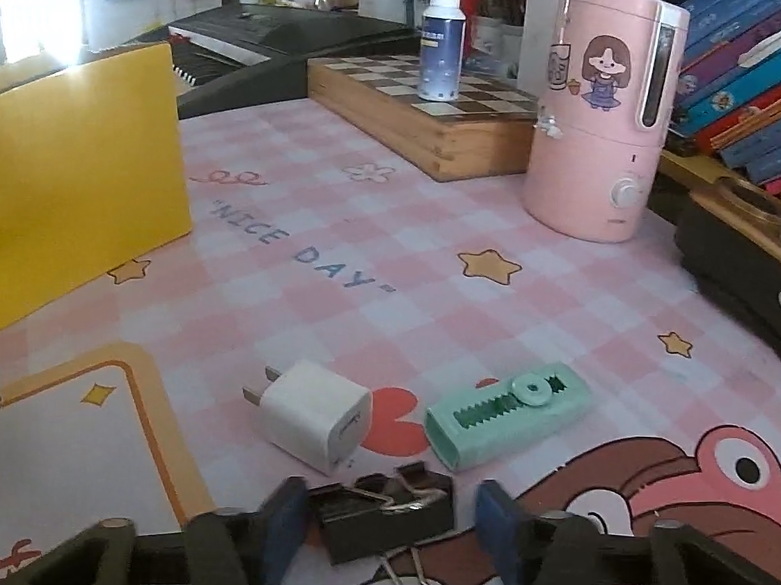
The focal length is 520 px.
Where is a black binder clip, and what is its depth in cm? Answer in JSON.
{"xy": [388, 518], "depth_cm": 14.3}
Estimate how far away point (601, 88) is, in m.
0.24
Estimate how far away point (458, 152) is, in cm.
34.3
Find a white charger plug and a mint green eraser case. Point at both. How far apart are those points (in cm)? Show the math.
White charger plug: at (314, 417), depth: about 16.0 cm
Mint green eraser case: at (506, 424), depth: about 17.6 cm
Offset in the image plane: about 6.4 cm
Depth offset = 17.6 - 16.0 = 1.6 cm
Distance = sqrt(offset in the image plane^2 + depth offset^2) = sqrt(6.4^2 + 1.6^2) = 6.6 cm
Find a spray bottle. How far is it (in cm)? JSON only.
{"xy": [441, 38], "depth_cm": 32.6}
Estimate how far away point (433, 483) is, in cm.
14.8
